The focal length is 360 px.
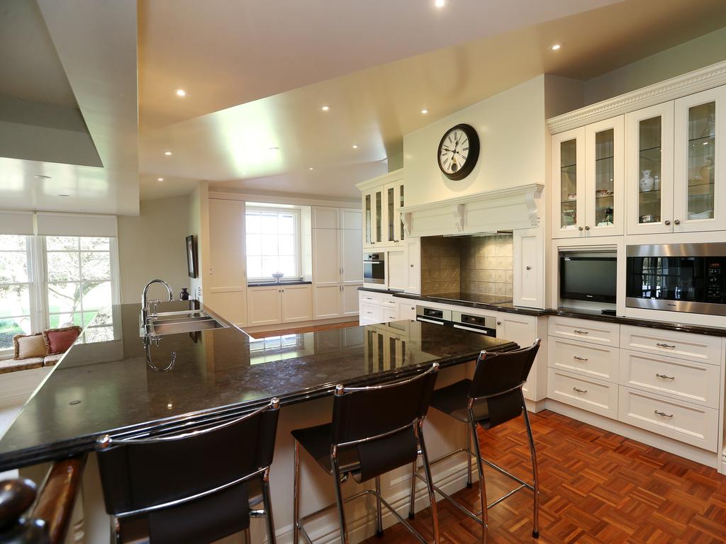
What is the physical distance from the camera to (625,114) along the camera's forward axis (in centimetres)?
254

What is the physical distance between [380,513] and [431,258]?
114 inches

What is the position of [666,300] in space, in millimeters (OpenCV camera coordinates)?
(1998, 189, 2395)

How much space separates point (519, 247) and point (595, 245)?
56 cm

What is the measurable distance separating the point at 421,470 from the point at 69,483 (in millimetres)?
1539

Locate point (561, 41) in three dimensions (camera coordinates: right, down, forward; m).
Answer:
(1.30, -1.51, 2.38)

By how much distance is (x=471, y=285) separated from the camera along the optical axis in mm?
4156

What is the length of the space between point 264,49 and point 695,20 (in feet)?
8.68

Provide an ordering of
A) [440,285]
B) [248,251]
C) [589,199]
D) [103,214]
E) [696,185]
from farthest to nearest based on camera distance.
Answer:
[248,251], [103,214], [440,285], [589,199], [696,185]

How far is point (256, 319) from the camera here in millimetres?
6629

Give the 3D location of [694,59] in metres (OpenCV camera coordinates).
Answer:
(2.27, -1.46, 2.49)

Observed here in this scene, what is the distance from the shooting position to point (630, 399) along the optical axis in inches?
99.7

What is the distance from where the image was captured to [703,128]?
7.34 feet

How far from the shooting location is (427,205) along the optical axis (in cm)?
385

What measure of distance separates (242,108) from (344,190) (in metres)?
4.22

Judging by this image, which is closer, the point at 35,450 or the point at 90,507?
the point at 35,450

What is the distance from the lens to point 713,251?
217cm

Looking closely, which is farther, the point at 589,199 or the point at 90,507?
the point at 589,199

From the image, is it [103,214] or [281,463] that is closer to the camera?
[281,463]

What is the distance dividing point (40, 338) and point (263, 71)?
15.5 feet

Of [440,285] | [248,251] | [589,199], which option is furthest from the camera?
[248,251]

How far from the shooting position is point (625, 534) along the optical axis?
170 centimetres

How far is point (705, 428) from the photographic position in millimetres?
2207
